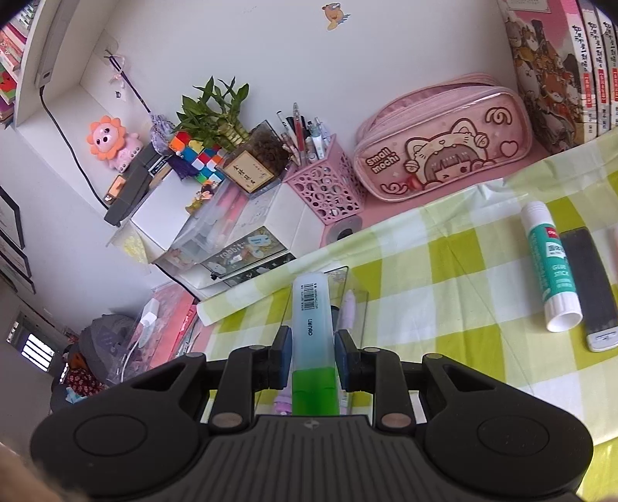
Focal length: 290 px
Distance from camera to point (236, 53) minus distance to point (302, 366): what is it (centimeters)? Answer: 17.5 centimetres
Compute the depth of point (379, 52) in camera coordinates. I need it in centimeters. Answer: 28.1 centimetres
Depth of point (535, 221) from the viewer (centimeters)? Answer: 18.3 centimetres
